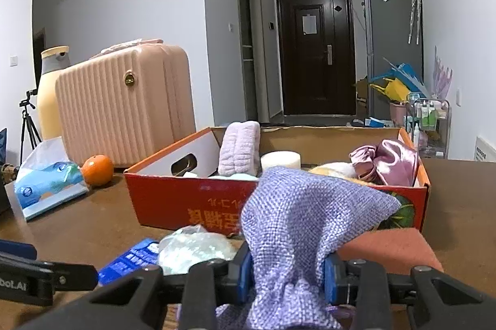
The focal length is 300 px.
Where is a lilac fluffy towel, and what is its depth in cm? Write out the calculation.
Position in the image: (239, 147)
Opposite edges: (220, 148), (258, 149)
Size in the image = √((258 - 220)² + (149 - 148)²) = 38 px
Real size ≈ 5.8 cm
Distance from the camera = focal length · real size / size in the image = 300 · 5.8 / 38 = 45.8 cm
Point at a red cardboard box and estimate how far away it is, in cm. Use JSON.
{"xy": [165, 200], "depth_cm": 31.2}
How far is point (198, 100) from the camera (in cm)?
276.7
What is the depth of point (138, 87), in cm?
45.5
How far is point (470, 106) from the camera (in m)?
1.326
